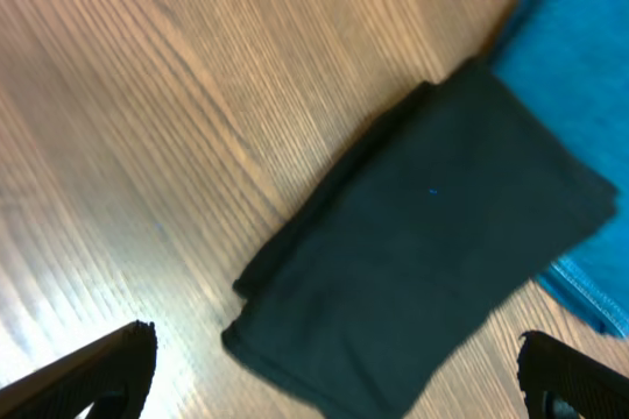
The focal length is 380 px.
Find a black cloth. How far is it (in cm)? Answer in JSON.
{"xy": [457, 199], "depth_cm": 22.4}
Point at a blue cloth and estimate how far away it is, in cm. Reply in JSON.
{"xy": [602, 62], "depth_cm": 26.8}
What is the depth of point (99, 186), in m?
0.26
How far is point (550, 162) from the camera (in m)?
0.22
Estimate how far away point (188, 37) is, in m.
0.26
